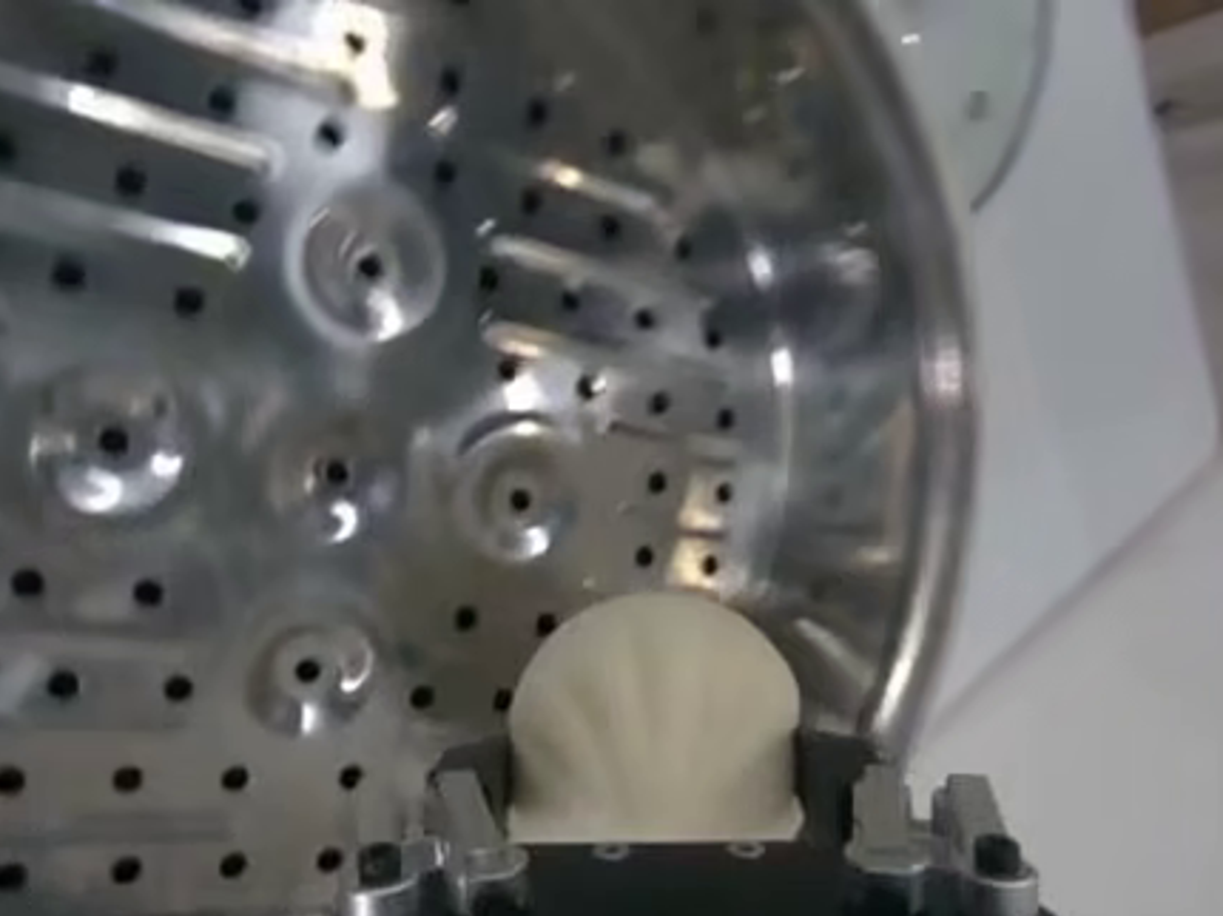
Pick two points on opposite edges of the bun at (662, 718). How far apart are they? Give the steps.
Actual size ≈ 7.0 cm
Opposite edges: (507, 718), (797, 718)
Apparent size = 797 - 507 = 290 px
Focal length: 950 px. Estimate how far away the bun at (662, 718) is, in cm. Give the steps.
Distance from the camera = focal length * actual size / apparent size = 950 * 7.0 / 290 = 22.9 cm
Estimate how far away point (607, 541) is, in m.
0.283
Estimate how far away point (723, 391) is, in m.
0.291
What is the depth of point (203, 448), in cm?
22.6
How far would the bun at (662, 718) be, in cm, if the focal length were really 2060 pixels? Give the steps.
Distance from the camera = focal length * actual size / apparent size = 2060 * 7.0 / 290 = 49.7 cm
